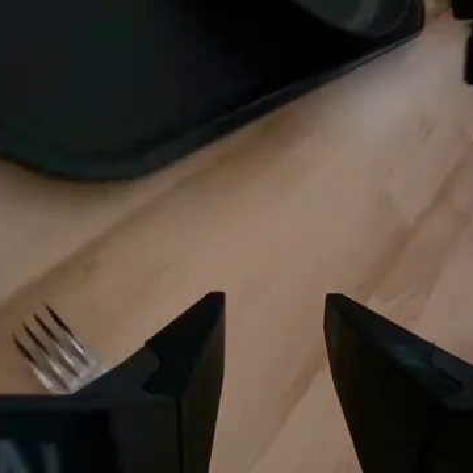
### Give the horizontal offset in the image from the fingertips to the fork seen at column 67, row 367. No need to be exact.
Something like 9 centimetres left.

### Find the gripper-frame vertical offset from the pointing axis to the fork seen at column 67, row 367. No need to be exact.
It's 6 centimetres down.

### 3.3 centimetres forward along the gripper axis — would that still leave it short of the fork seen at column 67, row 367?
Yes

